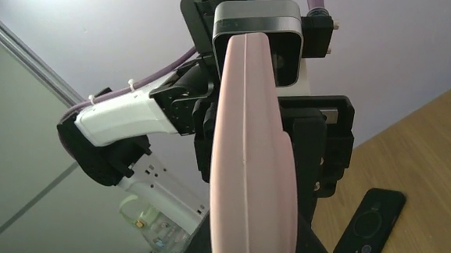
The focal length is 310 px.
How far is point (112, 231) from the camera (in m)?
1.01
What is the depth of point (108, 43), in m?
0.72
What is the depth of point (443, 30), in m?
0.65
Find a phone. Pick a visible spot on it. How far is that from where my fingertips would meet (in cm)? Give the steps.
Where the fingertips would meet: at (252, 217), depth ≈ 9.6 cm
Phone: at (358, 249), depth ≈ 48.7 cm
Ahead = object depth − fingertip depth = 48.7 − 9.6 = 39.1 cm
Right of the fingertips ≈ 17.1 cm
Down from the fingertips ≈ 18.8 cm
Distance = √(ahead² + right² + down²) = √(39.1² + 17.1² + 18.8²) = 46.6 cm
